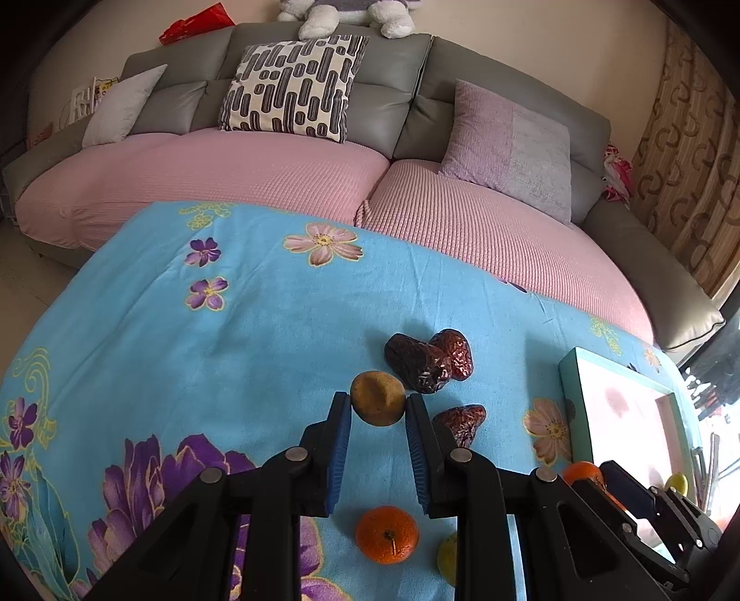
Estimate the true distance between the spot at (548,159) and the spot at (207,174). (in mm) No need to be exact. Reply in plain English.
A straight line from the spot at (548,159) to the spot at (207,174) would be 812 mm long.
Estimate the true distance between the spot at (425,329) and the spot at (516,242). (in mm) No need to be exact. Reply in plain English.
A straight line from the spot at (425,329) to the spot at (516,242) would be 309 mm long.
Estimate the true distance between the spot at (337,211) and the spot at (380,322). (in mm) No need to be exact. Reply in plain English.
A straight line from the spot at (337,211) to the spot at (380,322) would be 253 mm long.
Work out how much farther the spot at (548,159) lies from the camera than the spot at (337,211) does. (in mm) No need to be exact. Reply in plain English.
The depth offset of the spot at (548,159) relative to the spot at (337,211) is 148 mm.
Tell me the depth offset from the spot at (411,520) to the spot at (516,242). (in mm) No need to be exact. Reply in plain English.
The spot at (516,242) sits deeper in the scene than the spot at (411,520), by 306 mm.
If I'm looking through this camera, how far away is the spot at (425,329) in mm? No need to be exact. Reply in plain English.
The estimated depth of the spot at (425,329) from the camera is 258 mm.
